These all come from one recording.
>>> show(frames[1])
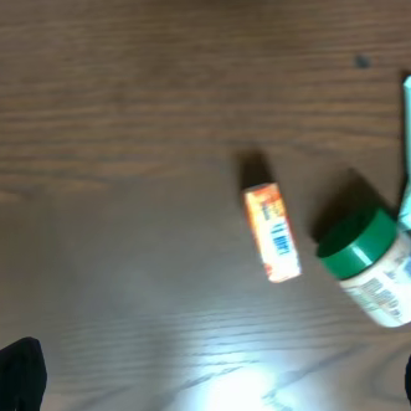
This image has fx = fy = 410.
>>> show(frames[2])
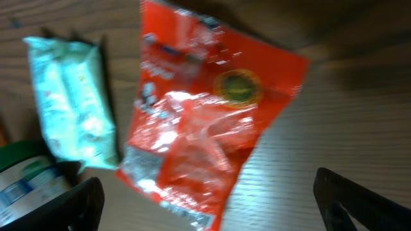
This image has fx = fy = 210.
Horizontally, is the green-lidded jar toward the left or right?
left
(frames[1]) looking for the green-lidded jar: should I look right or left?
right
